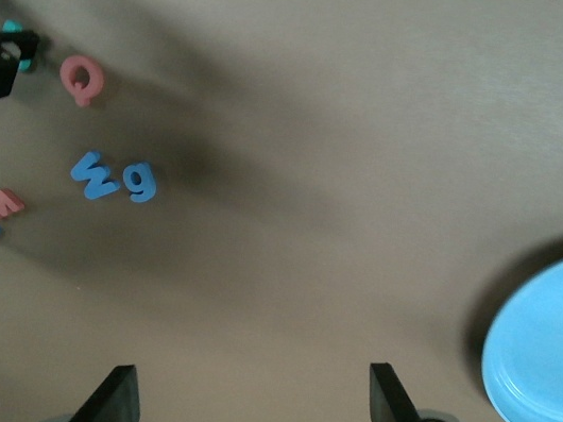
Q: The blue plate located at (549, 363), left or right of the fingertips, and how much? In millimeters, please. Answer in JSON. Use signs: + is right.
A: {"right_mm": 237}
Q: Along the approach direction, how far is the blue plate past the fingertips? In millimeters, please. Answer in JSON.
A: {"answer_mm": 167}
